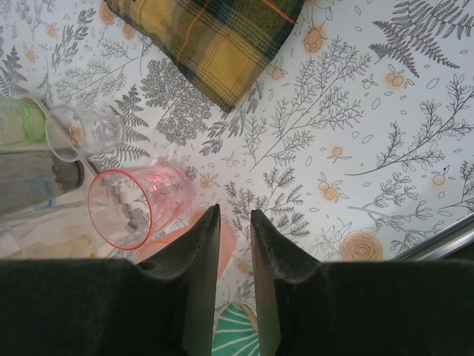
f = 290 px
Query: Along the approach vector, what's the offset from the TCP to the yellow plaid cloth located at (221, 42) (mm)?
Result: 198 millimetres
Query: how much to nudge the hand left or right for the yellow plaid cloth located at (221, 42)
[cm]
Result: 1.6 centimetres left
